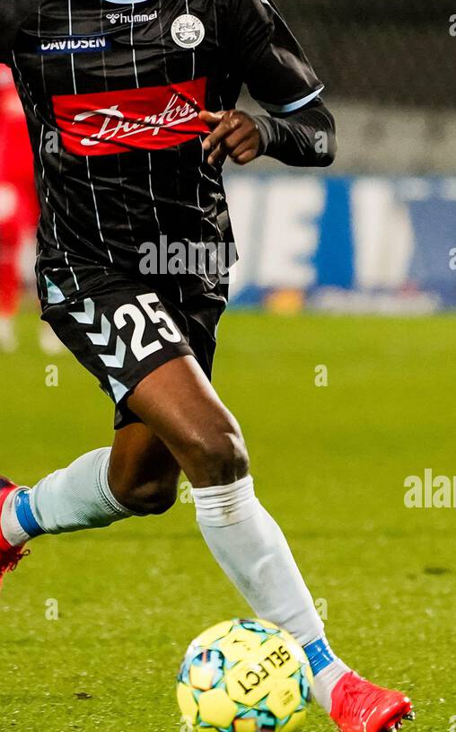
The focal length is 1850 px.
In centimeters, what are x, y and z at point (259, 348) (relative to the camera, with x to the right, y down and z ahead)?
(21, -12, 1250)

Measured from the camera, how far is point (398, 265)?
1439 centimetres

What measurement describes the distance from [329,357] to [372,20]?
26.3 feet

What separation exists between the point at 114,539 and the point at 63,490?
2.07 meters

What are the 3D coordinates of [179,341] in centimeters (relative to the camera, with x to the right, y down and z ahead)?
(-10, -5, 402)

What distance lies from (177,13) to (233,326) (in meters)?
9.85

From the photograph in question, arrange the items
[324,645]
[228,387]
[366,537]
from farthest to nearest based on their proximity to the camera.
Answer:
[228,387], [366,537], [324,645]

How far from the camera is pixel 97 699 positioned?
14.1 feet

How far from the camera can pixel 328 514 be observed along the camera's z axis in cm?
698

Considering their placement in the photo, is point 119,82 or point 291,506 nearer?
point 119,82

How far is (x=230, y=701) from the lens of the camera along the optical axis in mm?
3643

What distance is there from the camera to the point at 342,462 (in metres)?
8.22

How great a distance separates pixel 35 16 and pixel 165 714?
1592mm

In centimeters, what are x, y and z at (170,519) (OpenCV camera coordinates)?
(-22, 58, 707)

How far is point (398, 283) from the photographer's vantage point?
14495 millimetres

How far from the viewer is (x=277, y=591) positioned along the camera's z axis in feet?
12.8

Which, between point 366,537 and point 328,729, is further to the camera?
point 366,537

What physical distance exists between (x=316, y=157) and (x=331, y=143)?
2.8 inches

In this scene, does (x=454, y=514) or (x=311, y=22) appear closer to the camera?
(x=454, y=514)

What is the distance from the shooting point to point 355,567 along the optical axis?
601 cm

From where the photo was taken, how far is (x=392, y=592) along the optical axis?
18.5ft

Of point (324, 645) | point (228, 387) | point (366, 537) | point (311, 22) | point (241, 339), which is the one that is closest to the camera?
point (324, 645)

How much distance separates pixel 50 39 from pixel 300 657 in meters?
1.48
